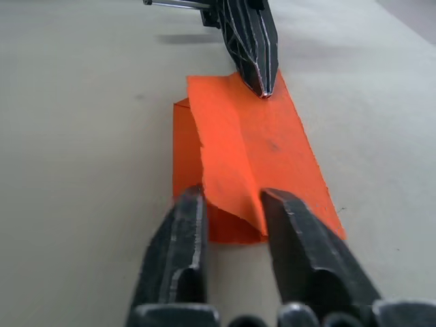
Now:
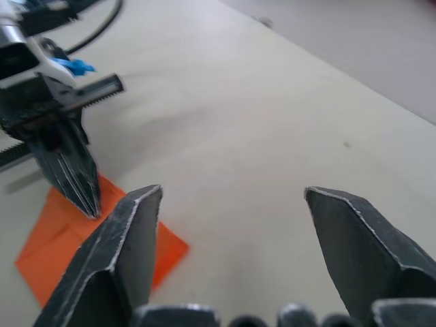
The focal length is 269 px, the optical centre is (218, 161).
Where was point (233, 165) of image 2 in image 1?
[359, 109]
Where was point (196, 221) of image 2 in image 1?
[331, 145]
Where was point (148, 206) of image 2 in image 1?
on the gripper
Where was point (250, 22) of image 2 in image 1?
out of view
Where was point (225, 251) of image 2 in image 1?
[369, 181]
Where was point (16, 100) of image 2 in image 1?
out of view
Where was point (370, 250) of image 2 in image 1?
on the gripper
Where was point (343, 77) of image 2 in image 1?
out of view
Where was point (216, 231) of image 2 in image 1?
[356, 161]
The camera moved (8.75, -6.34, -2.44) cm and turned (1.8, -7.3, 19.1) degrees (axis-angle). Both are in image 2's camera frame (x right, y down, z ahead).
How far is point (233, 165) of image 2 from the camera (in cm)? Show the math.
Same point in image 1: (359, 109)
Lens distortion: small
With the camera's turn undone = (359, 109) rotated by (-1.8, 7.3, -19.1) degrees = (378, 62)
Shift in x = 378 − 233 = 145 px
Pixels from centre = 378 − 218 = 160 px
Depth = (focal length × move right − pixels from centre × move ahead) ÷ shift = (269 × 8.75 − 160 × (-2.44)) ÷ 145 = (2353.75 − (-390.4)) ÷ 145 = 2744.15 ÷ 145 = 18.9 cm
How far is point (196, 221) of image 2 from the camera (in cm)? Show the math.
Same point in image 1: (331, 145)
Lens distortion: small
With the camera's turn undone = (331, 145) rotated by (-1.8, 7.3, -19.1) degrees = (362, 108)
Shift in x = 362 − 196 = 166 px
Pixels from centre = 362 − 218 = 144 px
Depth = (focal length × move right − pixels from centre × move ahead) ÷ shift = (269 × 8.75 − 144 × (-2.44)) ÷ 166 = (2353.75 − (-351.36)) ÷ 166 = 2705.11 ÷ 166 = 16.3 cm
